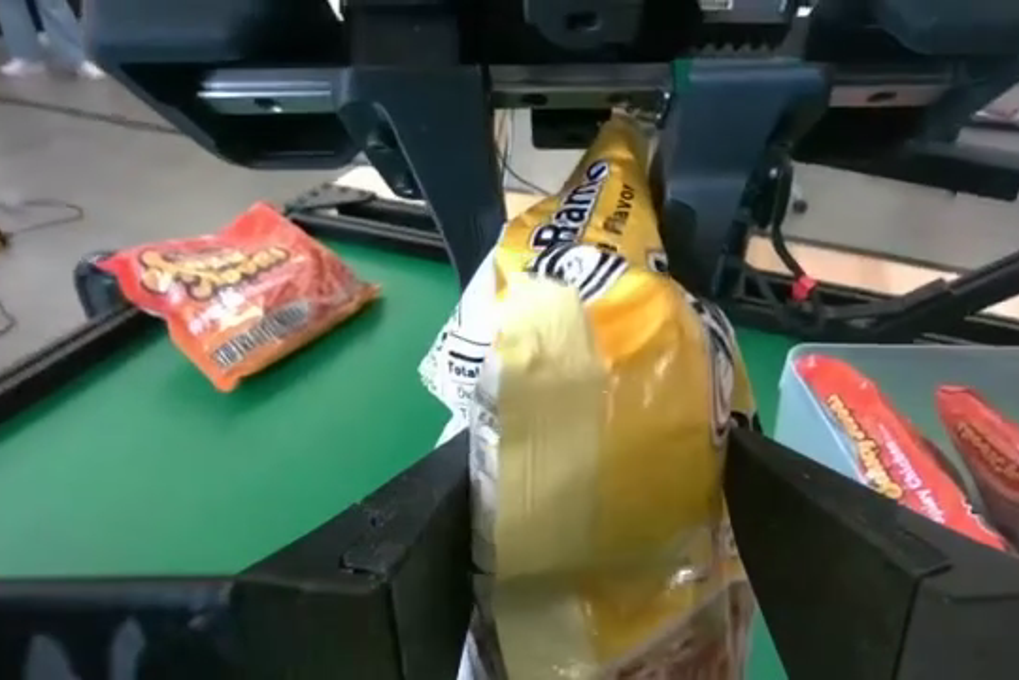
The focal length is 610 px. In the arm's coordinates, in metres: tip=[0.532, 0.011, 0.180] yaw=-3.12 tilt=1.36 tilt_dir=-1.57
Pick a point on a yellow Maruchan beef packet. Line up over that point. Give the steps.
Yellow Maruchan beef packet: pixel (614, 388)
Going straight down, the gripper lands at: (610, 452)
Gap right in the image ≈ -0.004 m
Gap up in the image ≈ -0.016 m, ignoring height (the point only appears above the landing spot because of the viewpoint)
Image right, in the arm's axes = (cos(yaw), sin(yaw)) = (cos(-3.12), sin(-3.12)) = (-1.000, -0.022)
Image up, in the arm's axes = (-sin(yaw), cos(yaw)) = (0.022, -1.000)
Move = gap right × image right + gap up × image up = -0.004 × (-1.000, -0.022) + (-0.016) × (0.022, -1.000) = (0.004, 0.016) m
Target = tip + move = (0.532, 0.011) + (0.004, 0.016) = (0.536, 0.027) m
Length of the move = √(0.004² + 0.016²) = 0.016 m
Already lined up (within 0.02 m)? 0.016 < 0.02, so yes
